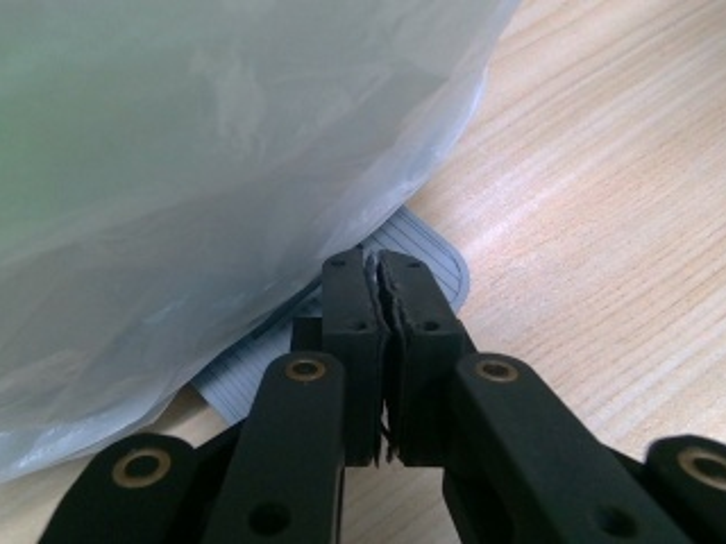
* **est. distance pixel 674,343 to pixel 23,499 (cm):** 15.7
* **farther from lens, pixel 461,406 or pixel 570,71:** pixel 570,71
* **pixel 654,82 depth value (cm):** 17.4
* **foreground pick, pixel 23,499 vs pixel 502,193:** pixel 23,499
